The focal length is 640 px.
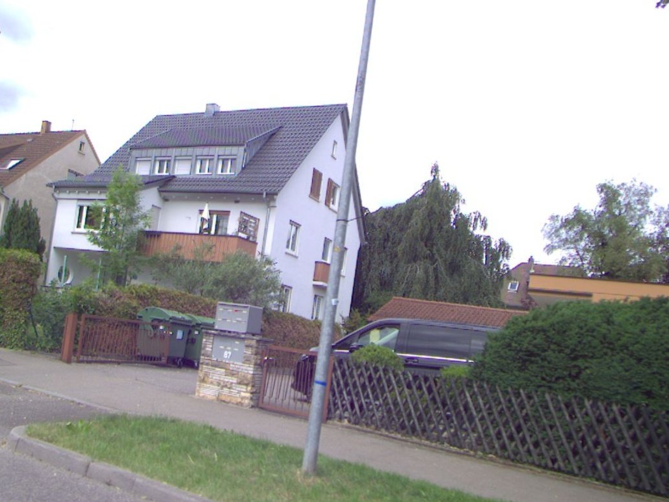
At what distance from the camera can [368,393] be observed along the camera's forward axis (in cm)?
917

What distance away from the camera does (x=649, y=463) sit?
7.62 meters

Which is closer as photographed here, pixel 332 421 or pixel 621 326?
pixel 621 326

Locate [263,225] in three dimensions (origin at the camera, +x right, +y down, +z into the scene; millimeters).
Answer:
(-3062, -1023, 27268)

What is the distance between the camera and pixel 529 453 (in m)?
8.26

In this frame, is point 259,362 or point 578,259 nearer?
point 259,362

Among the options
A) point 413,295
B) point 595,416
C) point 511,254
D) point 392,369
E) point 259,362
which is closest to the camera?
point 595,416

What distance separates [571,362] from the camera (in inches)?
320

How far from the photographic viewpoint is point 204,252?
2623 centimetres

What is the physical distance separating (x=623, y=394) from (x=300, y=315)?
74.0ft

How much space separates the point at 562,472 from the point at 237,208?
2150cm

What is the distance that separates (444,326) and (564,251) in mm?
9740

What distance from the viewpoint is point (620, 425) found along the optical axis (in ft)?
25.5

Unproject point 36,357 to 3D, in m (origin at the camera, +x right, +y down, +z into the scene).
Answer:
(-6.03, 2.06, 12.21)

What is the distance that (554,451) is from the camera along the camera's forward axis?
801cm

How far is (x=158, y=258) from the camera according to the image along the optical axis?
26.4m

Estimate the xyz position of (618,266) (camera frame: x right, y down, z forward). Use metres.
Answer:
(14.30, 0.91, 35.39)

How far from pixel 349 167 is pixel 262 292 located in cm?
1681

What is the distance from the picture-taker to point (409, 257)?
37727 millimetres

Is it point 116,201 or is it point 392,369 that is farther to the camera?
point 116,201

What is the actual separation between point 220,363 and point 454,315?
76.2ft

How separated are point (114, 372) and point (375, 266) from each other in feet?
88.1

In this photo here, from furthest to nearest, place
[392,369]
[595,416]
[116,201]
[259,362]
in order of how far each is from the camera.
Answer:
[116,201], [259,362], [392,369], [595,416]
